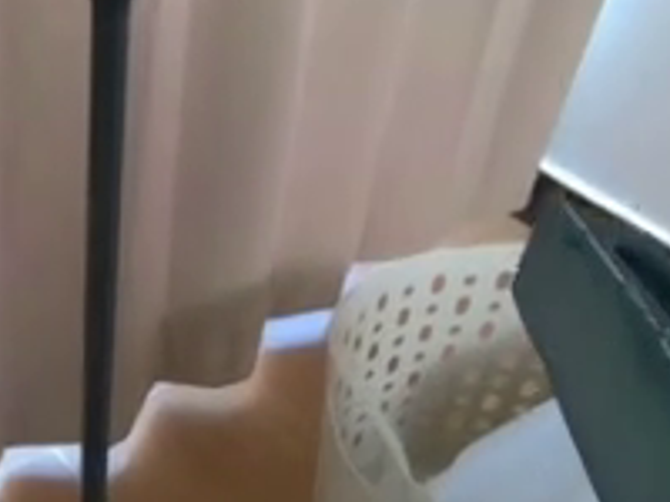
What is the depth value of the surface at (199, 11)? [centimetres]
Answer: 109.4 centimetres
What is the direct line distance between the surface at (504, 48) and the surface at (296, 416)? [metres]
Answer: 0.560 metres
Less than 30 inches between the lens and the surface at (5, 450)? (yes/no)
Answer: No
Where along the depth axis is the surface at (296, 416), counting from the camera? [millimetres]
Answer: 1495 millimetres
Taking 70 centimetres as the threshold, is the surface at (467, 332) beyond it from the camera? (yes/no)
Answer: Yes
